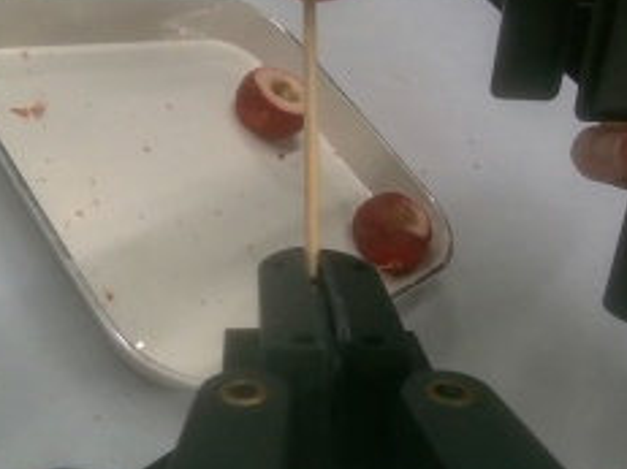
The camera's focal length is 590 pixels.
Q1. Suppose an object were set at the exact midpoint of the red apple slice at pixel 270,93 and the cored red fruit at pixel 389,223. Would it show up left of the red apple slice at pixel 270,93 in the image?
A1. no

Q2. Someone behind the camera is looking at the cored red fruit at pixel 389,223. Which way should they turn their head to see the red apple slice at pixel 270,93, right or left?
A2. left

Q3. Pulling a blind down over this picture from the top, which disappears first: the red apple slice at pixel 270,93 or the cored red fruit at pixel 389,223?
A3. the red apple slice

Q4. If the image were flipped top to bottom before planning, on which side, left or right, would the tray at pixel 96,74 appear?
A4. left

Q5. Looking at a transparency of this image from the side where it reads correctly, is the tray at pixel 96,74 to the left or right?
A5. left

